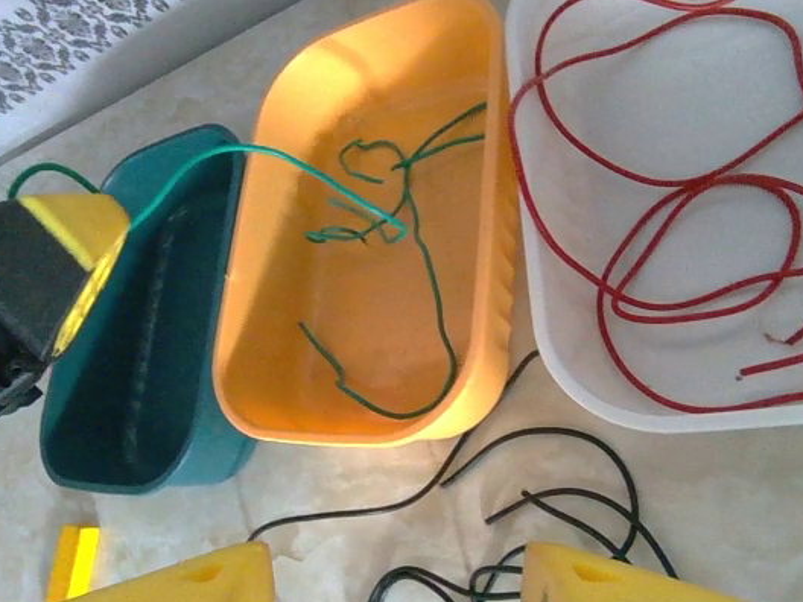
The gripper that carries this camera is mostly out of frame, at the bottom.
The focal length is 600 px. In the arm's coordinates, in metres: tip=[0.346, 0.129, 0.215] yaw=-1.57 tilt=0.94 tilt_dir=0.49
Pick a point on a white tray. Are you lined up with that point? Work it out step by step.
White tray: pixel (676, 105)
Going straight down, the gripper lands at: (648, 562)
Offset right in the picture ≈ 0.044 m
Offset up in the picture ≈ 0.215 m
Picture right, in the arm's axes = (cos(yaw), sin(yaw)) = (cos(-1.57), sin(-1.57)) = (0.001, -1.000)
Picture up, in the arm's axes = (-sin(yaw), cos(yaw)) = (1.000, 0.001)
Move = offset right × picture right + offset up × picture up = 0.044 × (0.001, -1.000) + 0.215 × (1.000, 0.001) = (0.215, -0.044) m
New position = tip + move = (0.346, 0.129) + (0.215, -0.044) = (0.561, 0.085) m
Length of the move = √(0.215² + (-0.044)²) = 0.219 m
Lined up (within 0.02 m)? 0.219 ≥ 0.02, so no
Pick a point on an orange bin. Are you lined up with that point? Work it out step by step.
Orange bin: pixel (391, 75)
Going straight down, the gripper lands at: (648, 562)
Offset right in the picture ≈ -0.107 m
Offset up in the picture ≈ 0.289 m
Picture right, in the arm's axes = (cos(yaw), sin(yaw)) = (cos(-1.57), sin(-1.57)) = (0.001, -1.000)
Picture up, in the arm's axes = (-sin(yaw), cos(yaw)) = (1.000, 0.001)
Move = offset right × picture right + offset up × picture up = -0.107 × (0.001, -1.000) + 0.289 × (1.000, 0.001) = (0.289, 0.107) m
New position = tip + move = (0.346, 0.129) + (0.289, 0.107) = (0.635, 0.236) m
Length of the move = √(0.289² + 0.107²) = 0.308 m
Lined up (within 0.02 m)? 0.308 ≥ 0.02, so no
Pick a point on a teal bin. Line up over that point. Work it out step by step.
Teal bin: pixel (136, 424)
Going straight down, the gripper lands at: (648, 562)
Offset right in the picture ≈ -0.353 m
Offset up in the picture ≈ 0.098 m
Picture right, in the arm's axes = (cos(yaw), sin(yaw)) = (cos(-1.57), sin(-1.57)) = (0.001, -1.000)
Picture up, in the arm's axes = (-sin(yaw), cos(yaw)) = (1.000, 0.001)
Move = offset right × picture right + offset up × picture up = -0.353 × (0.001, -1.000) + 0.098 × (1.000, 0.001) = (0.098, 0.353) m
New position = tip + move = (0.346, 0.129) + (0.098, 0.353) = (0.444, 0.482) m
Length of the move = √(0.098² + 0.353²) = 0.366 m
Lined up before the move (within 0.02 m)? 0.366 ≥ 0.02, so no
